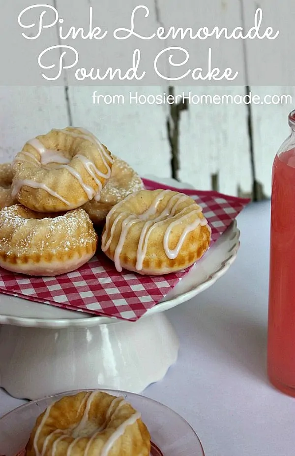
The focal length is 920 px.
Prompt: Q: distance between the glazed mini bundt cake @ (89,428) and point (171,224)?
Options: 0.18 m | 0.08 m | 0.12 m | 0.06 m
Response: 0.18 m

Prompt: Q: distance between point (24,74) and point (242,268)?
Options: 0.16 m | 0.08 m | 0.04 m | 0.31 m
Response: 0.31 m

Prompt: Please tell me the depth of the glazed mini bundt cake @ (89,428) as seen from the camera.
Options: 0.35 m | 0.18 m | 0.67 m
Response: 0.67 m

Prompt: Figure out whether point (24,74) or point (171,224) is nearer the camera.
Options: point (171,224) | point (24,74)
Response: point (171,224)

